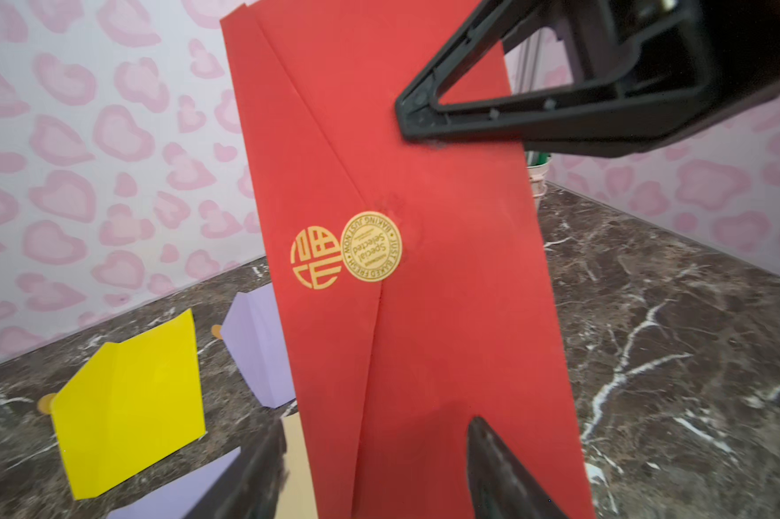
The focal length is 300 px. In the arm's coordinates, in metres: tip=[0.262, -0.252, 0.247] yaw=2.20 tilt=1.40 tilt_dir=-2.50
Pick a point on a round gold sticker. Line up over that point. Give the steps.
Round gold sticker: at (372, 244)
Where the gripper would land: (379, 482)
Offset right in the picture ≈ 0.002 m
Offset up in the picture ≈ 0.050 m
Picture right, in the arm's axes = (cos(yaw), sin(yaw)) = (cos(2.20), sin(2.20)) = (-0.589, 0.808)
Picture up, in the arm's axes = (-sin(yaw), cos(yaw)) = (-0.808, -0.589)
Move = offset right * picture right + offset up * picture up = 0.002 * (-0.589, 0.808) + 0.050 * (-0.808, -0.589) = (-0.042, -0.028) m
Target = tip + move = (0.262, -0.252) + (-0.042, -0.028) = (0.220, -0.280) m
Distance to move = sqrt((-0.042)^2 + (-0.028)^2) = 0.050 m
Lined up already (within 0.02 m)? 0.050 >= 0.02, so no
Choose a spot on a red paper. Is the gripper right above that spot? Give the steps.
Red paper: at (425, 349)
Where the gripper would land: (379, 482)
Offset right in the picture ≈ 0.020 m
Offset up in the picture ≈ 0.025 m
Picture right, in the arm's axes = (cos(yaw), sin(yaw)) = (cos(2.20), sin(2.20)) = (-0.589, 0.808)
Picture up, in the arm's axes = (-sin(yaw), cos(yaw)) = (-0.808, -0.589)
Move = offset right * picture right + offset up * picture up = 0.020 * (-0.589, 0.808) + 0.025 * (-0.808, -0.589) = (-0.032, 0.001) m
Target = tip + move = (0.262, -0.252) + (-0.032, 0.001) = (0.230, -0.251) m
Distance to move = sqrt((-0.032)^2 + 0.001^2) = 0.032 m
Lined up (within 0.02 m)? 0.032 >= 0.02, so no
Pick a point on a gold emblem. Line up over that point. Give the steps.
Gold emblem: at (316, 244)
Where the gripper would land: (379, 482)
Offset right in the picture ≈ -0.021 m
Offset up in the picture ≈ 0.056 m
Picture right, in the arm's axes = (cos(yaw), sin(yaw)) = (cos(2.20), sin(2.20)) = (-0.589, 0.808)
Picture up, in the arm's axes = (-sin(yaw), cos(yaw)) = (-0.808, -0.589)
Move = offset right * picture right + offset up * picture up = -0.021 * (-0.589, 0.808) + 0.056 * (-0.808, -0.589) = (-0.033, -0.050) m
Target = tip + move = (0.262, -0.252) + (-0.033, -0.050) = (0.229, -0.302) m
Distance to move = sqrt((-0.033)^2 + (-0.050)^2) = 0.060 m
Lined up already (within 0.02 m)? 0.060 >= 0.02, so no
